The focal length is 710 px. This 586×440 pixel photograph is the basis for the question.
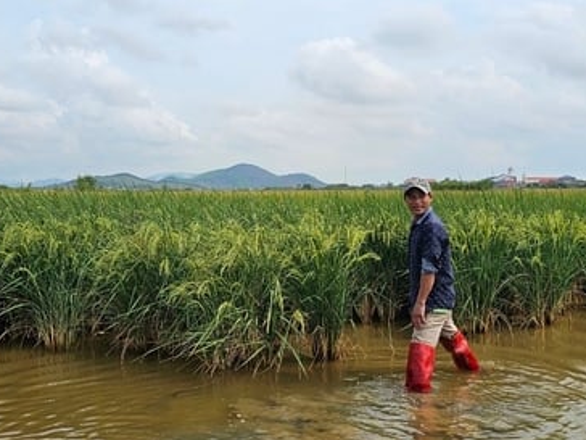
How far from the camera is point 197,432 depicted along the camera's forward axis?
17.7 ft

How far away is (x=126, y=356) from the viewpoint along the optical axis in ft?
25.5

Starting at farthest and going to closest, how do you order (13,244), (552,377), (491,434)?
(13,244), (552,377), (491,434)

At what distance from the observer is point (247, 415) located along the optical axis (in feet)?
19.0

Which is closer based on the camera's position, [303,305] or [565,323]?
[303,305]

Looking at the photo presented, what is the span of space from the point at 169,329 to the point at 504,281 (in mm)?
4100

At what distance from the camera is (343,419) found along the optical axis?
5.65 m

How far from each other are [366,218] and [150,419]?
580cm

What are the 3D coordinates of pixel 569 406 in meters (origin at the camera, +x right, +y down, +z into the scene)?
(2.28, 1.54, 5.98)

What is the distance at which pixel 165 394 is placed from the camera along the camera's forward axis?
252 inches

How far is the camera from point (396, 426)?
549 centimetres

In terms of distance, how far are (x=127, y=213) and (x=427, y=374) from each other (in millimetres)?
6532

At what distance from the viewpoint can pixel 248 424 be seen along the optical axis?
555 centimetres

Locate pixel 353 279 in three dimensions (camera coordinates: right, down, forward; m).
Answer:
(0.70, 0.68, 8.26)

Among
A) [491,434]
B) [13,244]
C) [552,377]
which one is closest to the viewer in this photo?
[491,434]

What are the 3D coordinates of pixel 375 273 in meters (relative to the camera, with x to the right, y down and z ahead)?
(1.07, 0.68, 9.26)

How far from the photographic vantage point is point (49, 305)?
8.04m

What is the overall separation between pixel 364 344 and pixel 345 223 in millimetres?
2392

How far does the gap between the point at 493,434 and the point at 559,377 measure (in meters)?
1.86

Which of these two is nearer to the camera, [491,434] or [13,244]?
[491,434]

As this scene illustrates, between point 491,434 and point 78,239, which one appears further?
point 78,239

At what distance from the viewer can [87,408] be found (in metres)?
6.01

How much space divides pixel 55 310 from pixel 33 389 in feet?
5.07
